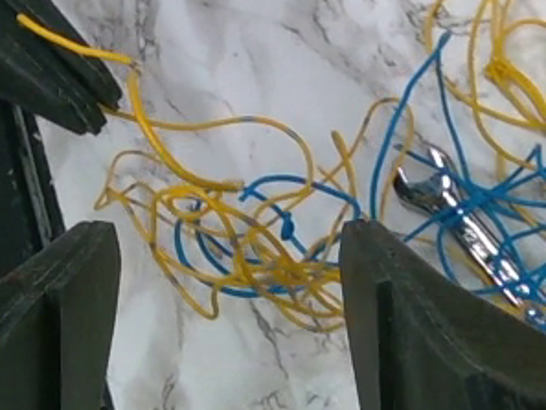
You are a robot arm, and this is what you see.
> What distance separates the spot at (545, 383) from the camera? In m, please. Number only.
0.067
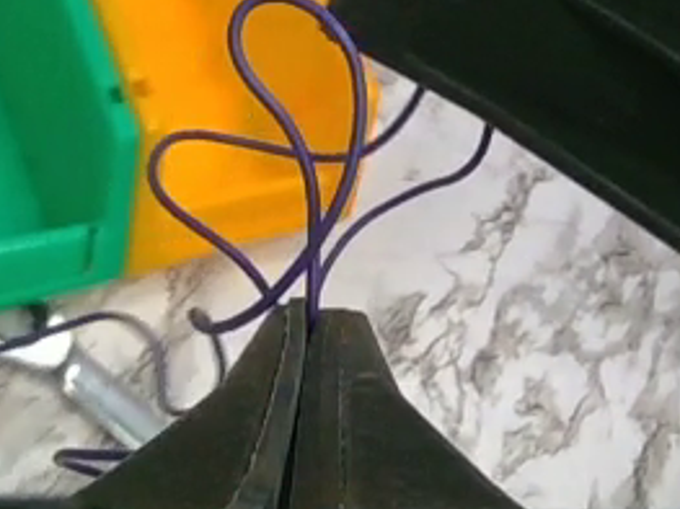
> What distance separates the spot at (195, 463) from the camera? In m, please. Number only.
0.088
